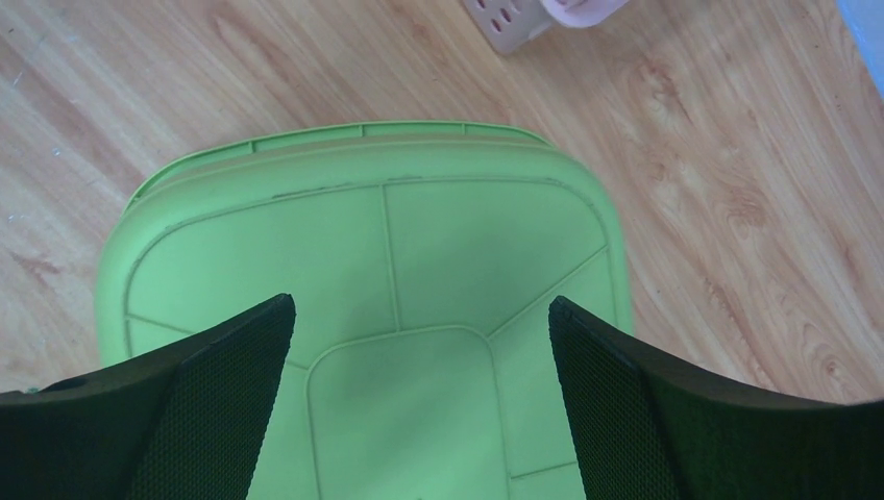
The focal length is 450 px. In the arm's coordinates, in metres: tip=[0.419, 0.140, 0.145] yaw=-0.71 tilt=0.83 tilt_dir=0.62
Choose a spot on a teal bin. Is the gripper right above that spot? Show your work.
Teal bin: pixel (424, 224)
Going straight down, the gripper lands at: (398, 287)
Gap right in the picture ~ 0.010 m
Gap up in the picture ~ 0.026 m
Picture right, in the arm's axes = (cos(yaw), sin(yaw)) = (cos(-0.71), sin(-0.71)) = (0.758, -0.652)
Picture up, in the arm's axes = (-sin(yaw), cos(yaw)) = (0.652, 0.758)
Move = gap right * picture right + gap up * picture up = 0.010 * (0.758, -0.652) + 0.026 * (0.652, 0.758) = (0.025, 0.013) m
New position = tip + move = (0.419, 0.140) + (0.025, 0.013) = (0.444, 0.153) m
Distance to move = sqrt(0.025**2 + 0.013**2) = 0.028 m
Lined up (within 0.02 m)? 0.028 >= 0.02, so no
